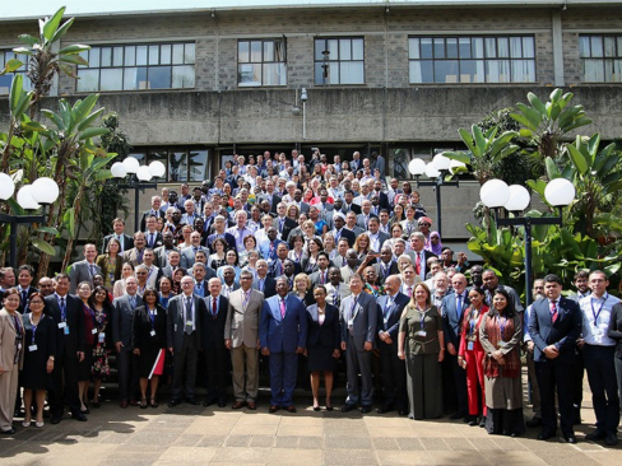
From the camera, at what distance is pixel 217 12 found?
22.1m

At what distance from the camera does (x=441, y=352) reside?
8540mm

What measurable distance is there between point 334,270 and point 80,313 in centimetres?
376

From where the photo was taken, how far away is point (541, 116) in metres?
14.6

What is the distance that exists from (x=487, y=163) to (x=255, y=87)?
10.5 m

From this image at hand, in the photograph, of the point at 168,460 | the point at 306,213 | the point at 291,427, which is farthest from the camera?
the point at 306,213

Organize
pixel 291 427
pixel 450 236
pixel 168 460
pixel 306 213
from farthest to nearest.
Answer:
1. pixel 450 236
2. pixel 306 213
3. pixel 291 427
4. pixel 168 460

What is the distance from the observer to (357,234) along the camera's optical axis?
12.0m

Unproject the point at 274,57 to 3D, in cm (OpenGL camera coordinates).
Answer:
(-132, 635, -2236)

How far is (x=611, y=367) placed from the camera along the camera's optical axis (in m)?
7.30

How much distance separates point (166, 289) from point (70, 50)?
22.3ft

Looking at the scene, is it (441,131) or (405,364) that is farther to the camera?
(441,131)

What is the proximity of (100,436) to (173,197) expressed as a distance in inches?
301

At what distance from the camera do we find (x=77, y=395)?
833cm

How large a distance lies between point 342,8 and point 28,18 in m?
11.4

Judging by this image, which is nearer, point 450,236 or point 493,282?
point 493,282

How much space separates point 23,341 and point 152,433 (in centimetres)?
209

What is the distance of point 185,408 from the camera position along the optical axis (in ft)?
29.5

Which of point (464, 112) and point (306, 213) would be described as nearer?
point (306, 213)

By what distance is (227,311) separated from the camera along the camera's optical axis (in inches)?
368

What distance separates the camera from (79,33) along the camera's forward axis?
22775 mm

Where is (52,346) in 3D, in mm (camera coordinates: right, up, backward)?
(-3406, -1505, -8061)

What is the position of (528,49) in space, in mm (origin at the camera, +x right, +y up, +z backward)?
(7756, 6579, -22313)
